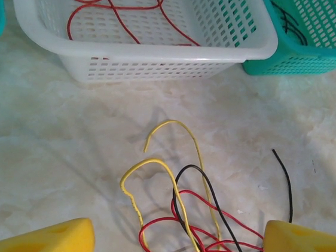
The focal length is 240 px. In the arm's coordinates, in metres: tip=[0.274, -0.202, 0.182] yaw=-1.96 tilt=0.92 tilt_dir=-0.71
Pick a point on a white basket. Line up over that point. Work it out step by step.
White basket: at (139, 52)
Going straight down, the gripper lands at: (114, 239)
Gap right in the picture ≈ -0.012 m, ignoring height (the point only appears right of the landing spot because of the viewpoint)
Gap up in the picture ≈ 0.144 m
Picture right, in the arm's axes = (cos(yaw), sin(yaw)) = (cos(-1.96), sin(-1.96)) = (-0.379, -0.925)
Picture up, in the arm's axes = (-sin(yaw), cos(yaw)) = (0.925, -0.379)
Move = gap right × picture right + gap up × picture up = -0.012 × (-0.379, -0.925) + 0.144 × (0.925, -0.379) = (0.138, -0.043) m
Target = tip + move = (0.274, -0.202) + (0.138, -0.043) = (0.412, -0.245) m
Distance to move = √(0.138² + (-0.043)²) = 0.145 m
Lined up already (within 0.02 m)? 0.145 ≥ 0.02, so no
